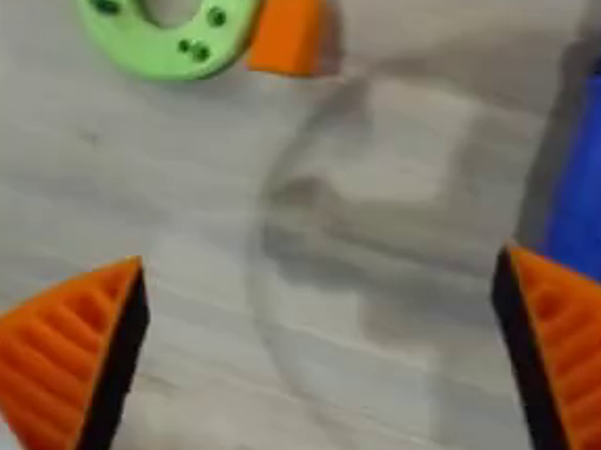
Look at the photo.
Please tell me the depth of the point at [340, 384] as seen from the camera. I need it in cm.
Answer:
42.1
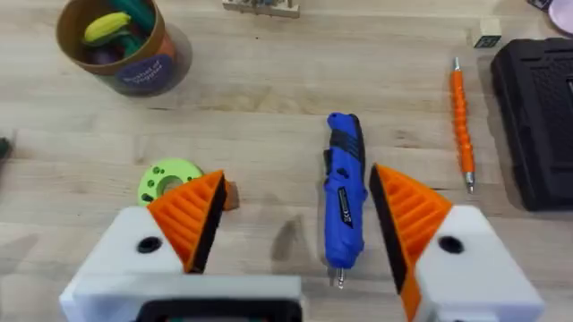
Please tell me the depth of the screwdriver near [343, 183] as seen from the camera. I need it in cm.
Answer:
41.2
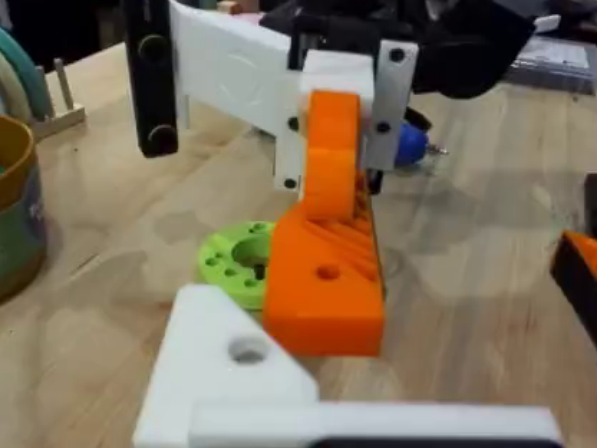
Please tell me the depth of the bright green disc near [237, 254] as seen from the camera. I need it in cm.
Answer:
41.7
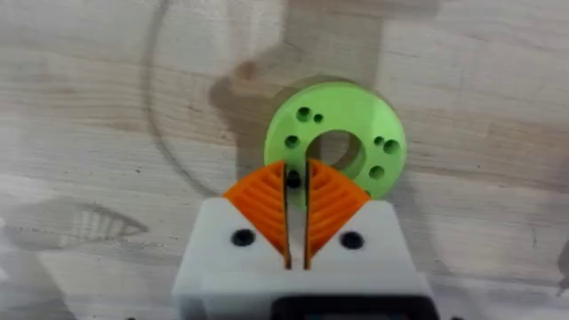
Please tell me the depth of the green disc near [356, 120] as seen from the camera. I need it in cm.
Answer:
19.3
